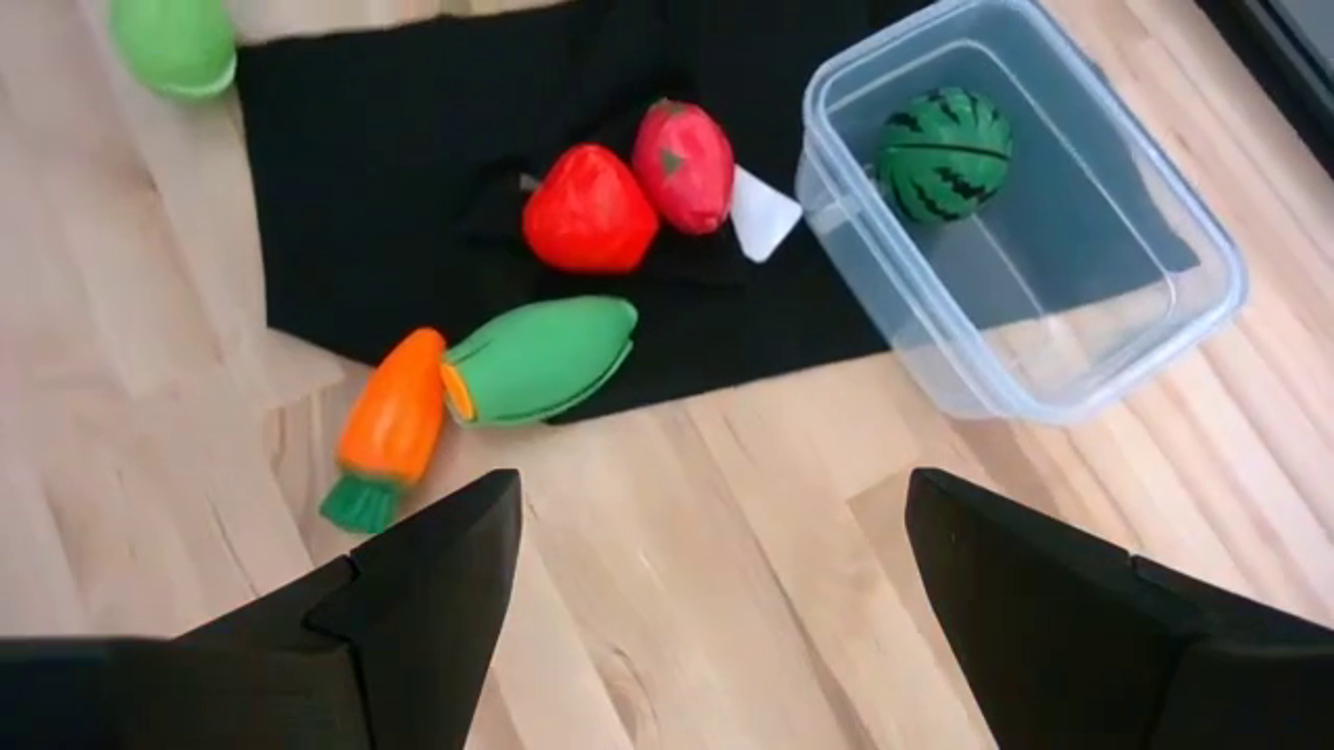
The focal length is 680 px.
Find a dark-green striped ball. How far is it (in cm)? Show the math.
Pixel: (947, 142)
Opposite edges: (901, 112), (988, 199)
Size in the image = sqrt((988 - 901)^2 + (199 - 112)^2) = 123 px
True size: about 5.6 cm
Depth = focal length * true size / size in the image = 680 * 5.6 / 123 = 31.0 cm
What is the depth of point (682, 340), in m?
0.332
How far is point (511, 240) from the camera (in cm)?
32.7
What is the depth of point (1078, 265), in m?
0.338
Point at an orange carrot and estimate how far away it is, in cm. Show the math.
Pixel: (390, 434)
Opposite edges: (356, 530), (428, 331)
Size in the image = sqrt((428 - 356)^2 + (530 - 331)^2) = 212 px
True size: about 9.0 cm
Depth = focal length * true size / size in the image = 680 * 9.0 / 212 = 28.9 cm
